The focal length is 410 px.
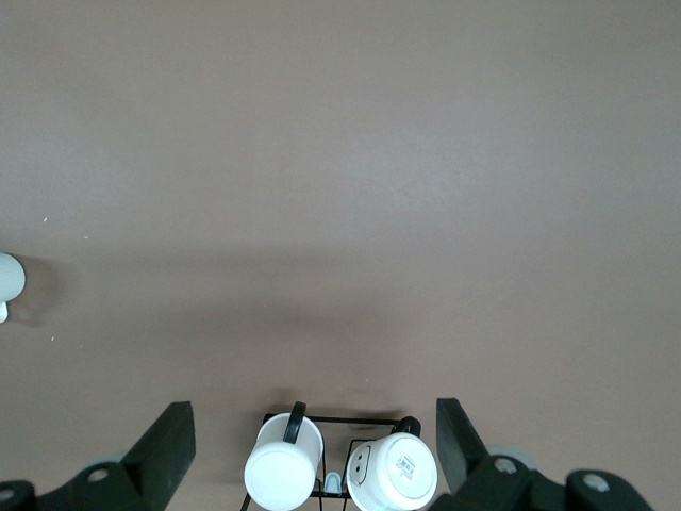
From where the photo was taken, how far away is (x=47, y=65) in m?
0.587

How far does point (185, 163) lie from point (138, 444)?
21.46 inches

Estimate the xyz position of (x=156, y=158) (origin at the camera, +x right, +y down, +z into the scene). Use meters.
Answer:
(-0.273, -0.145, 0.600)

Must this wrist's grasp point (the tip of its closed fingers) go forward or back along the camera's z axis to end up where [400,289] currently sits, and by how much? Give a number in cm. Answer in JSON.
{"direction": "forward", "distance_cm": 45.0}

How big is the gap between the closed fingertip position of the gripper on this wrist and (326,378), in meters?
0.488

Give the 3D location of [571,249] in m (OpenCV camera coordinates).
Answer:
(0.335, -0.011, 0.599)

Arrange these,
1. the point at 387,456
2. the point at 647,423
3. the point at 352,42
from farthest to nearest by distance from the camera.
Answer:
the point at 647,423 → the point at 352,42 → the point at 387,456

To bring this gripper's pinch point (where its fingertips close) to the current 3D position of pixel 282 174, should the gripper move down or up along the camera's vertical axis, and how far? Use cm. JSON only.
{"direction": "up", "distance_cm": 18.0}

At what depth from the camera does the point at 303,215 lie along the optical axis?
1.984 feet

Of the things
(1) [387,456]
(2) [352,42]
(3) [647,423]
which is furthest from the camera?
(3) [647,423]

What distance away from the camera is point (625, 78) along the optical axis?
0.568 meters

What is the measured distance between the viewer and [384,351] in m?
0.627

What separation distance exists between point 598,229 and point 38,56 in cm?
84.5

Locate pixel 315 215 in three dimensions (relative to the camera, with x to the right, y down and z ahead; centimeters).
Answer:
(-4.1, -6.1, 60.4)

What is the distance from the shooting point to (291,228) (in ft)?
1.994

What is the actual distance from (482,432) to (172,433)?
2.017 feet

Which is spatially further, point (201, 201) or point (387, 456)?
point (201, 201)

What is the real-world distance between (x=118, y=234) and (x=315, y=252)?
0.298m

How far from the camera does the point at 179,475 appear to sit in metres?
0.137

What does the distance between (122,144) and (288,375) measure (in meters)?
0.424

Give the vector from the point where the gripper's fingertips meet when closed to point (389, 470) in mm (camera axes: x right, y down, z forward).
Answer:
(67, 196, 329)

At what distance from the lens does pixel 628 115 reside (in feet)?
1.882

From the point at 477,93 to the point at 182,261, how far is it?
0.493 meters

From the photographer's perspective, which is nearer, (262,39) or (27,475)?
(262,39)

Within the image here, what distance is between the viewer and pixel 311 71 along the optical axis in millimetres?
579

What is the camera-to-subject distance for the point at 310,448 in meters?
0.527

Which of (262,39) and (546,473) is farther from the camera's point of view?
(546,473)
